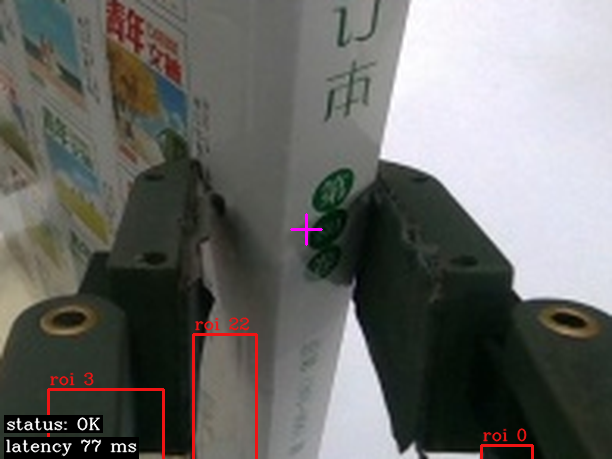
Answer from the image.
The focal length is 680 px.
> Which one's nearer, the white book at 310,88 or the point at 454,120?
The white book at 310,88.
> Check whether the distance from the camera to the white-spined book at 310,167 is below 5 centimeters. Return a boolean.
False
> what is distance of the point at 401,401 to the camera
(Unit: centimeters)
9 centimeters.
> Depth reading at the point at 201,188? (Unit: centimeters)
10 centimeters.
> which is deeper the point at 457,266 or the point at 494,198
The point at 494,198.
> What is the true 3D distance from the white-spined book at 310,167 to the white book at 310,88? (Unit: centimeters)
1 centimeter.
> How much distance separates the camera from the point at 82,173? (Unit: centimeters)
16 centimeters.
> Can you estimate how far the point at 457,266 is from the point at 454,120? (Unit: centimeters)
28 centimeters.
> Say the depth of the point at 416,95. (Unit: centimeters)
37 centimeters.
